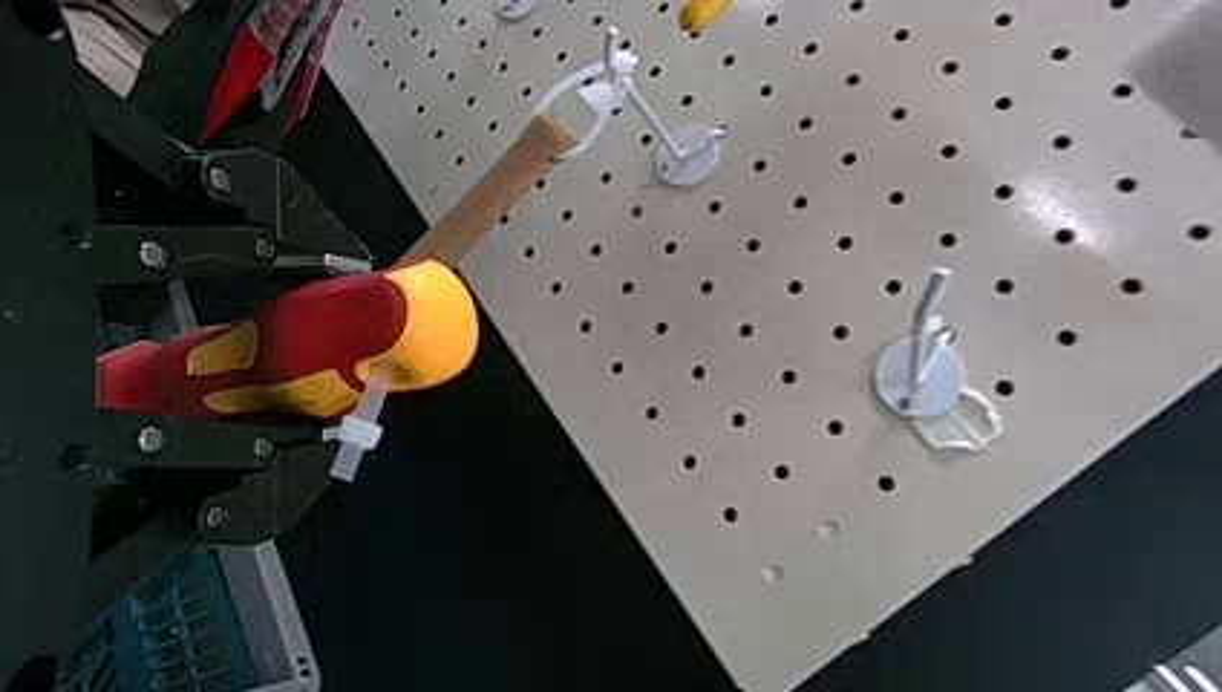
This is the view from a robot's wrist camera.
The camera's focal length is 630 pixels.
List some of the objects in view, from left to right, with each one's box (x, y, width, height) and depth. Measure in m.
1. white pegboard: [329, 0, 893, 692]; 0.293 m
2. wooden handle: [395, 115, 181, 153]; 0.241 m
3. white pegboard hook: [873, 268, 130, 185]; 0.248 m

